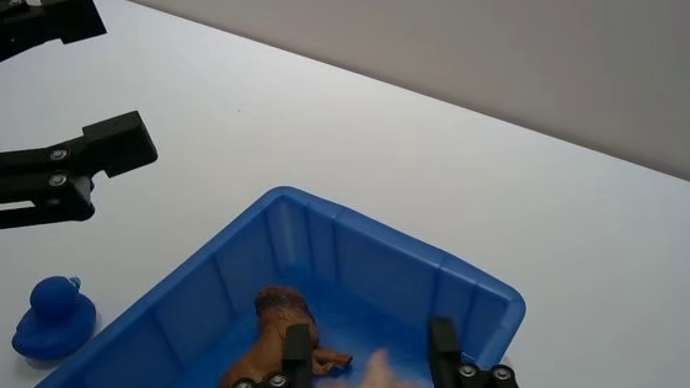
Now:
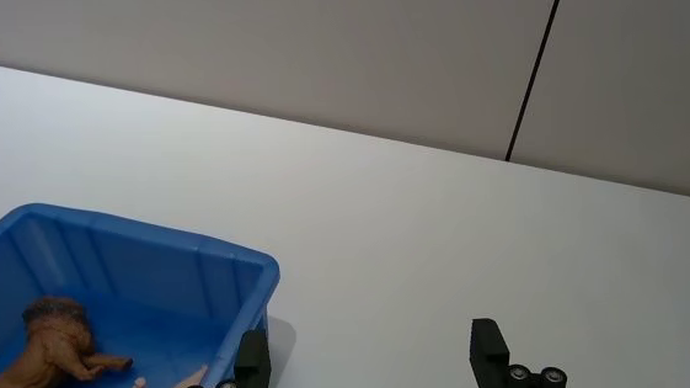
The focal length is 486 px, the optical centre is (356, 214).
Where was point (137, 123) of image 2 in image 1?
[361, 108]
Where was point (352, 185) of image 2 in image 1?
[584, 210]
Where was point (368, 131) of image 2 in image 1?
[604, 148]
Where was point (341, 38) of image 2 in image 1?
[601, 43]
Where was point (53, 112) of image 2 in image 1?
[288, 87]
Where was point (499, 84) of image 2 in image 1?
out of view
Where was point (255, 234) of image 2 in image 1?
[474, 247]
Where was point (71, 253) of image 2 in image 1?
[309, 238]
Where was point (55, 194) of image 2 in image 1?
[287, 169]
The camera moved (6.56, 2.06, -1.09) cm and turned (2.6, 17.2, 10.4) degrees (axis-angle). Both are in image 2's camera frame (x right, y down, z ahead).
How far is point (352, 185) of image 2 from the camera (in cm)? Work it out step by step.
Same point in image 1: (584, 210)
Lens distortion: small
With the camera's turn undone = (584, 210) rotated by (-2.6, -17.2, -10.4) degrees = (422, 206)
Parallax in x = 422 - 352 = 70 px
Pixels from centre = 422 - 356 = 66 px
Depth = (focal length * move right - pixels from centre * move ahead) / parallax = (486 * 6.56 - 66 * (-1.09)) / 70 = (3188.16 - (-71.94)) / 70 = 3260.1 / 70 = 46.6 cm
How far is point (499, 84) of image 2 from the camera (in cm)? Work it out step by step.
Same point in image 1: out of view, so can't triangulate
Depth ≈ 45.5 cm
